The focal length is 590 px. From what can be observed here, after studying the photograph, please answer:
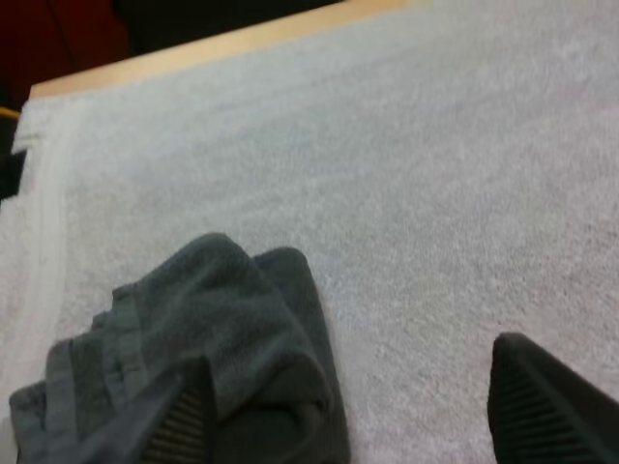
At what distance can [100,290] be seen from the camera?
42.3cm

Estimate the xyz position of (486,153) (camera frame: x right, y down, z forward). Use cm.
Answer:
(12.3, -6.9, 45.7)

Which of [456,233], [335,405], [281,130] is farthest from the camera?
[281,130]

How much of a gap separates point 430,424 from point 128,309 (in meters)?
0.19

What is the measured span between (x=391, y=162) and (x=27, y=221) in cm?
29.7

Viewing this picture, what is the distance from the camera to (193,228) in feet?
1.48

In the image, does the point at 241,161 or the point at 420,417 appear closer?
the point at 420,417

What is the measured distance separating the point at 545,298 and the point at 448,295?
5.8 cm

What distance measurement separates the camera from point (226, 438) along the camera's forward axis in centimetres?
30.0

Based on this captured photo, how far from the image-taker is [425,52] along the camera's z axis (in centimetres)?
56.3

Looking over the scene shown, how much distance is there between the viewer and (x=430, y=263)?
1.293 ft

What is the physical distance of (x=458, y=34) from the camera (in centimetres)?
57.4

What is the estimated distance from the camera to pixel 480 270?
1.259ft

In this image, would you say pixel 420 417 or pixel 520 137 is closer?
pixel 420 417

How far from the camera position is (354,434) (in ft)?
1.06

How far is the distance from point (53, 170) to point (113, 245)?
0.12m

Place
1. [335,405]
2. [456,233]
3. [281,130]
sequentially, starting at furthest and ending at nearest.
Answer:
1. [281,130]
2. [456,233]
3. [335,405]

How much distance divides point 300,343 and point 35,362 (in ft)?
0.60

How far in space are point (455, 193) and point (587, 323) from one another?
0.13 m

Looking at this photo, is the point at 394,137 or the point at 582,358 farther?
the point at 394,137

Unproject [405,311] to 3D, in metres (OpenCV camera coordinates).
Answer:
(0.050, 0.044, 0.371)

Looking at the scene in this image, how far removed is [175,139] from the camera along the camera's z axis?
53.1 centimetres

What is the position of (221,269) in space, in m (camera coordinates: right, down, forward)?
(-0.064, 0.017, 0.361)
